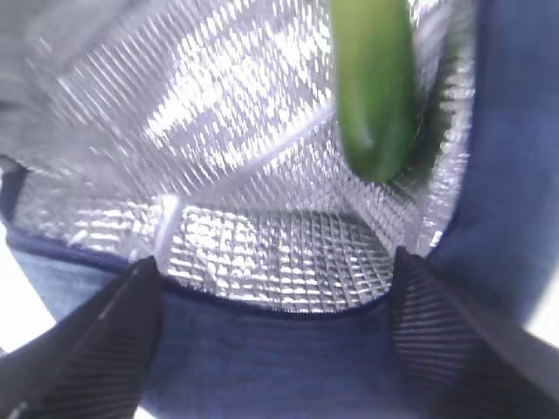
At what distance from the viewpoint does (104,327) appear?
8.4 centimetres

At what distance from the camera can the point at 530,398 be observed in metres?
0.06

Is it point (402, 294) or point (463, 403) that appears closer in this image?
point (463, 403)

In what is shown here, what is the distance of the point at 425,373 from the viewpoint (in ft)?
0.33

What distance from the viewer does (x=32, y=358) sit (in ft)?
0.24

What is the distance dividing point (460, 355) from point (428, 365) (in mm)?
18

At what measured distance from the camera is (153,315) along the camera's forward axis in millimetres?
110

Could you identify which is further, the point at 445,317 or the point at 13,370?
the point at 445,317

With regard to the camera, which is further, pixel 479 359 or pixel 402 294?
pixel 402 294

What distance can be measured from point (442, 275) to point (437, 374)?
22 millimetres

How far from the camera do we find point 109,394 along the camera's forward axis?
8.6cm

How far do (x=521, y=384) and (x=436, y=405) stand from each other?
35mm

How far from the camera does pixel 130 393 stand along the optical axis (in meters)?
0.10

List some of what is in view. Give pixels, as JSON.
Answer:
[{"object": "cucumber", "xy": [375, 86]}]

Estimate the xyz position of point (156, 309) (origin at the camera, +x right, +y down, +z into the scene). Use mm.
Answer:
(-33, 30, 113)

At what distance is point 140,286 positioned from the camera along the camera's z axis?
10.2cm

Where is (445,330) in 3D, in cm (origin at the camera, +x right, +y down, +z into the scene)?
(3.4, 2.8, 8.9)
